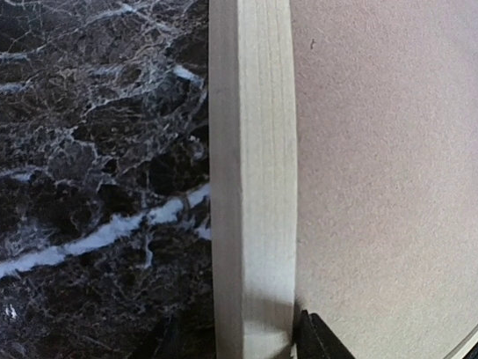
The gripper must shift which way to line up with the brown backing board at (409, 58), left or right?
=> To grasp the brown backing board at (409, 58), the jaws have to slide right.
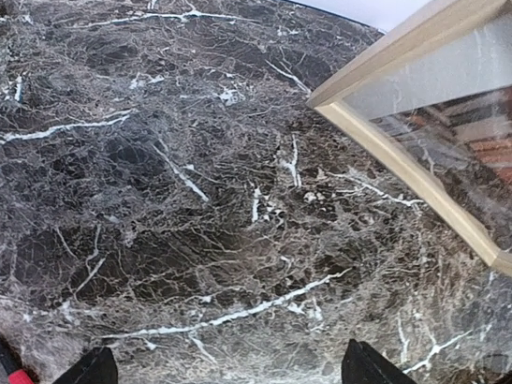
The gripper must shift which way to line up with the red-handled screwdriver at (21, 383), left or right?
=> To grasp the red-handled screwdriver at (21, 383), the jaws have to slide left.
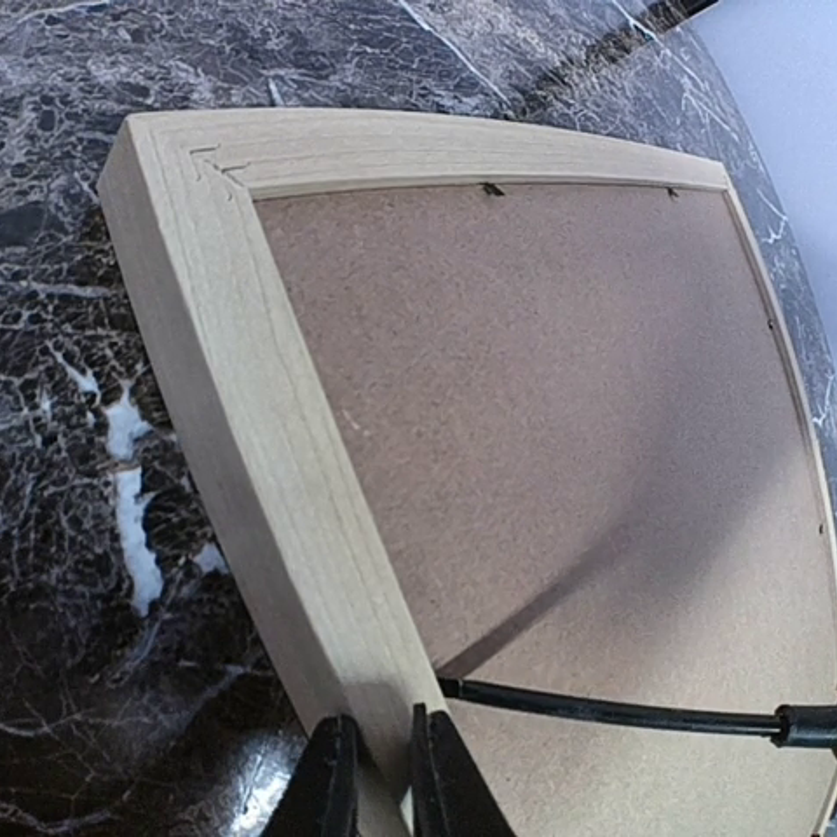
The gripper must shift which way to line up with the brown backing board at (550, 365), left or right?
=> To grasp the brown backing board at (550, 365), the jaws have to slide right.
